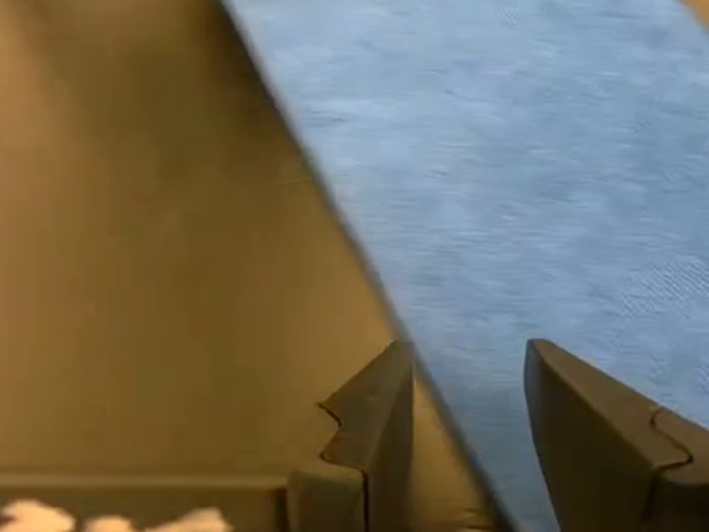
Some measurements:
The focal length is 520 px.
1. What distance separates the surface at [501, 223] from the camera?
Somewhere near 5.6 in.
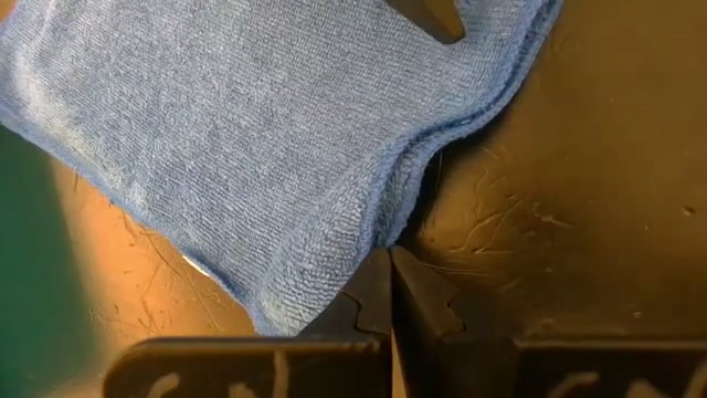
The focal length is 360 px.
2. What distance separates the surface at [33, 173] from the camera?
Somewhere near 8.4 in.
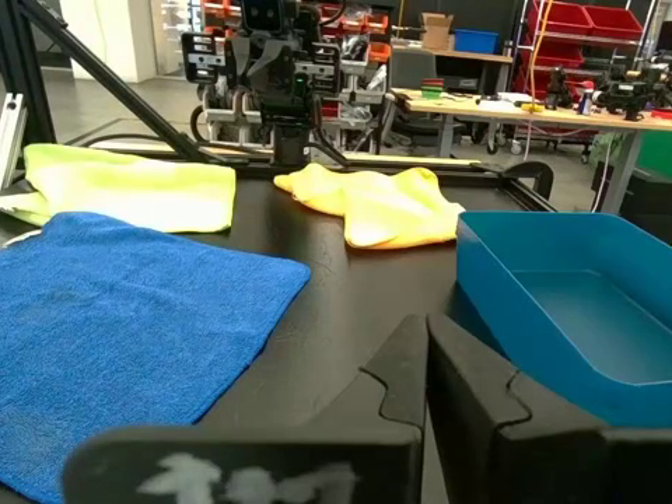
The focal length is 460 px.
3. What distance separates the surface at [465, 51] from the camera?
Somewhere near 153.3 in.
